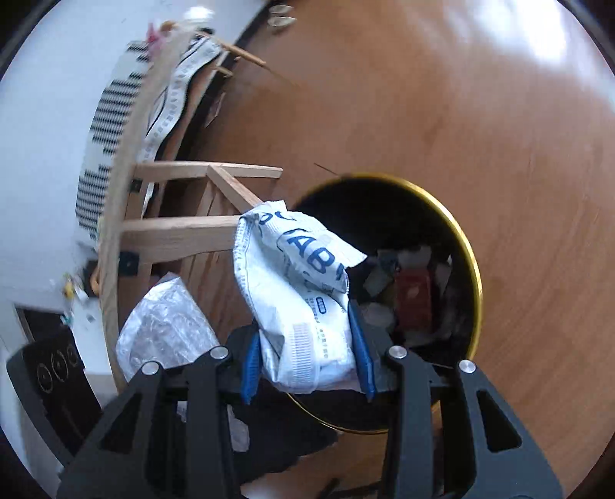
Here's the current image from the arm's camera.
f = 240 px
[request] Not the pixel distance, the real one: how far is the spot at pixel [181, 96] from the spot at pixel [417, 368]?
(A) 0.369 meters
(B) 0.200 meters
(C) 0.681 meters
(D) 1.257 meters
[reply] D
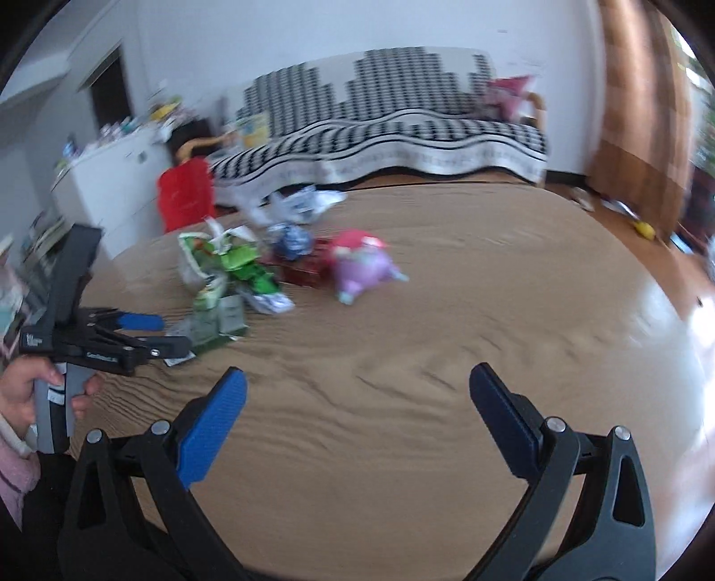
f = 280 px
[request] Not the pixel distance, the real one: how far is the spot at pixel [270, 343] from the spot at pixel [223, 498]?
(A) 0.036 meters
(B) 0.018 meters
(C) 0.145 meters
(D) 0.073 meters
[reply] C
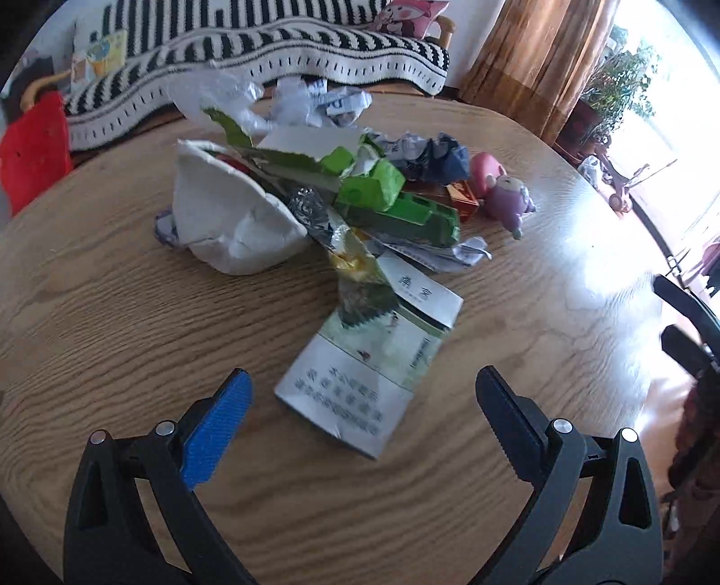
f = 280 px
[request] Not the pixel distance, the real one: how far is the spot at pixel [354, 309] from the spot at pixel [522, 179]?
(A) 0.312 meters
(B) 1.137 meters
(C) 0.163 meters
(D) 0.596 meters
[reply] A
